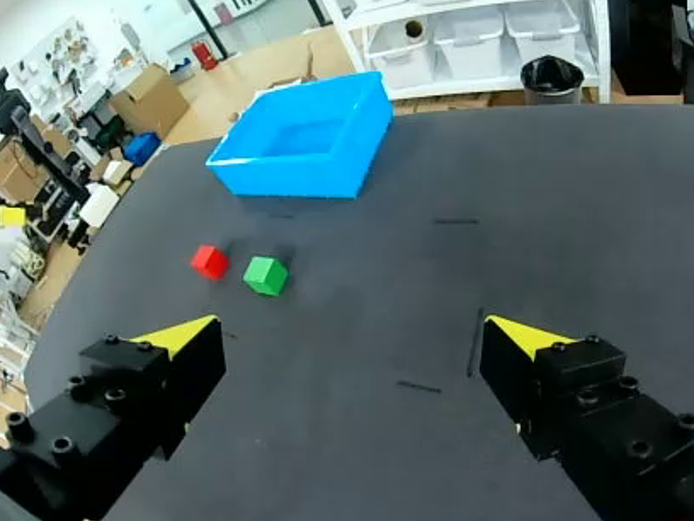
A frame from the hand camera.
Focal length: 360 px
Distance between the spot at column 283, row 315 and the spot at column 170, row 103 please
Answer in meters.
~3.46 metres

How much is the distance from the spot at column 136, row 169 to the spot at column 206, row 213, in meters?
~2.95 metres

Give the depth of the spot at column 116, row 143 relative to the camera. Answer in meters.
~3.11 metres

